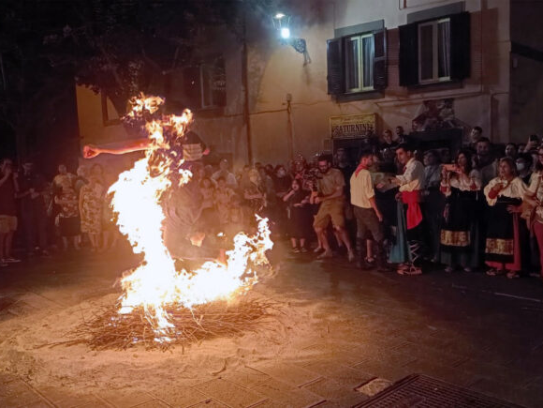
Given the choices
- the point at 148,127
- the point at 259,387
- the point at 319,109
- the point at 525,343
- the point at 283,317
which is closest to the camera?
the point at 259,387

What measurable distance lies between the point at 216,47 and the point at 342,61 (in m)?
5.30

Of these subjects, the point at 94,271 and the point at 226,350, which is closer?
the point at 226,350

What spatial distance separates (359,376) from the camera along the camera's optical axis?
4890 mm

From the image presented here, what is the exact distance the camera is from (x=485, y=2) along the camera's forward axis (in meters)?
12.9

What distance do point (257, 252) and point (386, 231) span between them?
2.53m

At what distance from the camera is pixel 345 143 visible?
15.8m

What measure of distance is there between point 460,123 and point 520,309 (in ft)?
24.9

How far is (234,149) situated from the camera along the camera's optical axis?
18.8 m

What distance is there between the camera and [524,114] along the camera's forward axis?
44.2ft

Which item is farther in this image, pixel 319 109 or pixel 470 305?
pixel 319 109

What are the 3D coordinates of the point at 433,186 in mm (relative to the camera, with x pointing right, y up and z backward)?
(3093, 338, -9977)

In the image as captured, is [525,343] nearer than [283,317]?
Yes

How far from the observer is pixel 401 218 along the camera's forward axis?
9.38 m

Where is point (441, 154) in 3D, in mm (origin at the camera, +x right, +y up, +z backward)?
(4141, 1209, -12772)

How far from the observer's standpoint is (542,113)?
14.2m

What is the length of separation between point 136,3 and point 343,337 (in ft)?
41.7

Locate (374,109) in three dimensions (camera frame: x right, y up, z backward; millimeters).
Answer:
(3004, 2746, -15195)

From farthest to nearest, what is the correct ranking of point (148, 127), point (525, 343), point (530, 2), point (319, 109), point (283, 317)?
point (319, 109) → point (530, 2) → point (148, 127) → point (283, 317) → point (525, 343)

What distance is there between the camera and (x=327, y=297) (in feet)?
25.5

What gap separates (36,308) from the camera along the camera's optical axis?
7858 millimetres

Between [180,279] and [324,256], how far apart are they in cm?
456

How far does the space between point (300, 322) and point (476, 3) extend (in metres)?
10.2
